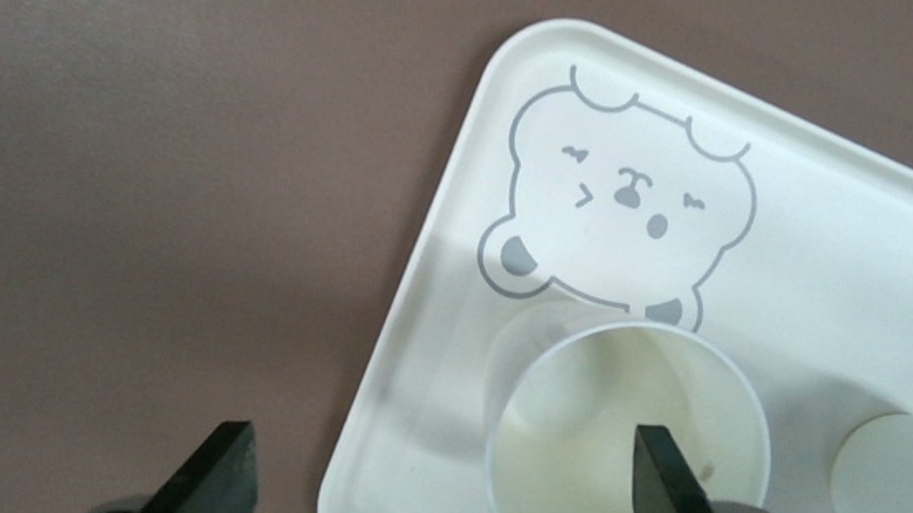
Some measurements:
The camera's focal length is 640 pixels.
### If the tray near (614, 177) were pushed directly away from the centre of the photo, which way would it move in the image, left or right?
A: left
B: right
B

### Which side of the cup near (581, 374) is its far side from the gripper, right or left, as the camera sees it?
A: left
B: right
B

